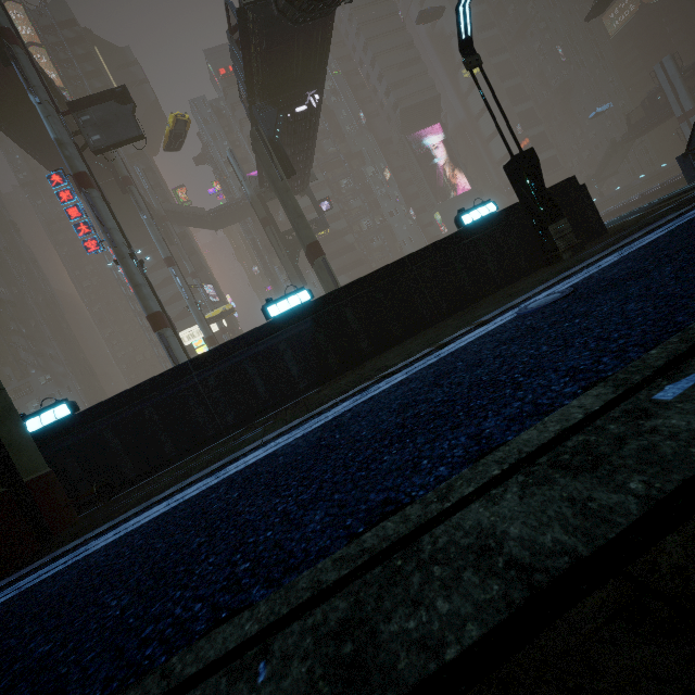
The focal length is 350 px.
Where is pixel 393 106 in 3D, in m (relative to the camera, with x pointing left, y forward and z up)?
(-8.66, 65.19, 45.12)

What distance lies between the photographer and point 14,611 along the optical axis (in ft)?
10.0

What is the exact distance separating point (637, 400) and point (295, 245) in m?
39.5

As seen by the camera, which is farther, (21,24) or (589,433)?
(21,24)

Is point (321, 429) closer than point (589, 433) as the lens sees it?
No

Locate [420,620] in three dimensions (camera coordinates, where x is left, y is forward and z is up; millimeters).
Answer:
(-218, 1034, -813)

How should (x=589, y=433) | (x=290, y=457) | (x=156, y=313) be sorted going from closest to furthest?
1. (x=589, y=433)
2. (x=290, y=457)
3. (x=156, y=313)

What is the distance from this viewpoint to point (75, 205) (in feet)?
66.6

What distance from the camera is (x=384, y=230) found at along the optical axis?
230 feet

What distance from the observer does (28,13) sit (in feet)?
185

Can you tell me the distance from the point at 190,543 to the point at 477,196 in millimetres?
78028

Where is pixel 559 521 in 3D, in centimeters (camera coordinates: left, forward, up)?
(-69, 113, -57)

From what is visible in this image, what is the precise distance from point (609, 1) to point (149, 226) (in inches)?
2142

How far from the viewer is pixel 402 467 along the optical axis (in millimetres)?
2043

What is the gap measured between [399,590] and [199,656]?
85 cm

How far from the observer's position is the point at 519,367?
2721mm

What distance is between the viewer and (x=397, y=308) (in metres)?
8.92

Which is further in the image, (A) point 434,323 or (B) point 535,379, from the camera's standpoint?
(A) point 434,323

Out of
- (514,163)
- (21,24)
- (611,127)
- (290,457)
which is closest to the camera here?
(290,457)

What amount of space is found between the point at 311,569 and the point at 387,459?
88 centimetres

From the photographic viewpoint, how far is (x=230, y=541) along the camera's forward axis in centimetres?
223

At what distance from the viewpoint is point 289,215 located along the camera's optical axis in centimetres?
2331

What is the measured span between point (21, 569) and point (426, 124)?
264 ft
